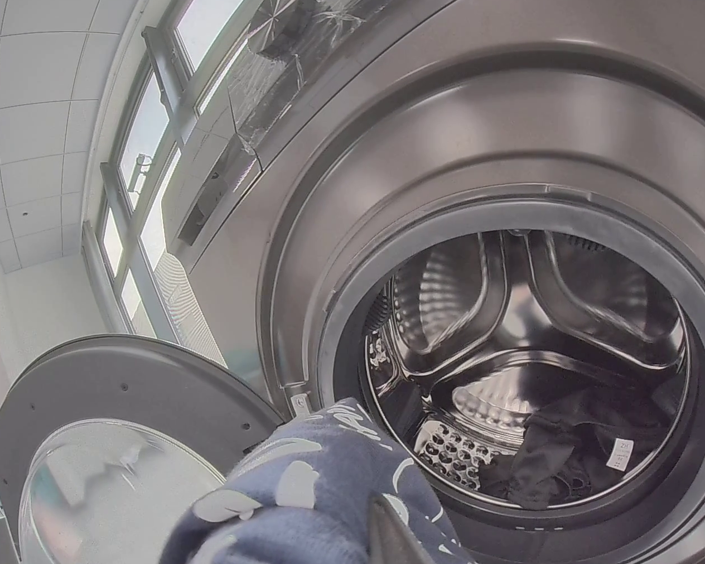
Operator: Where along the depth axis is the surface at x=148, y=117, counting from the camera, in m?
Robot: 1.631 metres
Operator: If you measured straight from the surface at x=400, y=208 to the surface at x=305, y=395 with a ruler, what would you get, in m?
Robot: 0.200 metres
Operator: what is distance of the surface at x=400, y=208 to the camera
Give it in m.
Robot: 0.179 metres
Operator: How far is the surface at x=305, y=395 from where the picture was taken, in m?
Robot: 0.272 metres
